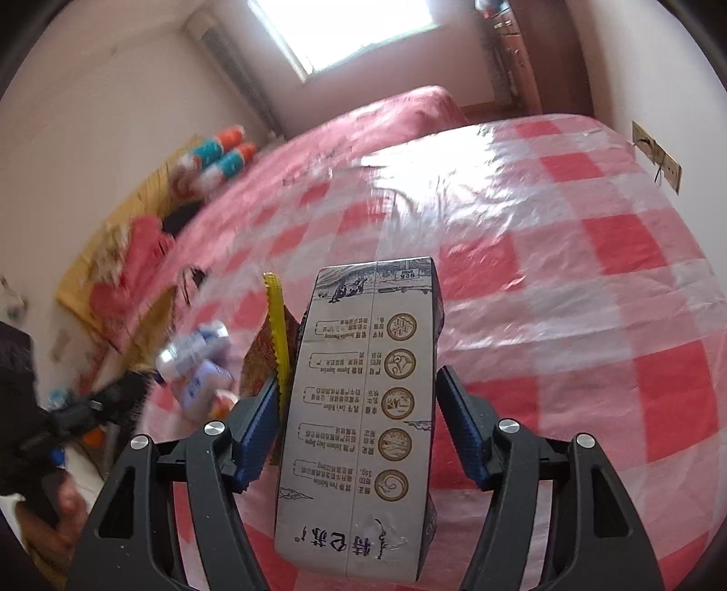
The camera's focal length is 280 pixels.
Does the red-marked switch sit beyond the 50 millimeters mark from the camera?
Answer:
not found
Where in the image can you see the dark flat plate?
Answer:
can't see any dark flat plate
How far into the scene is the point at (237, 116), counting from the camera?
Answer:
about 2340 millimeters
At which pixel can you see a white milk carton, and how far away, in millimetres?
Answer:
(368, 396), 95 millimeters
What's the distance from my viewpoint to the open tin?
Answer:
no open tin in view
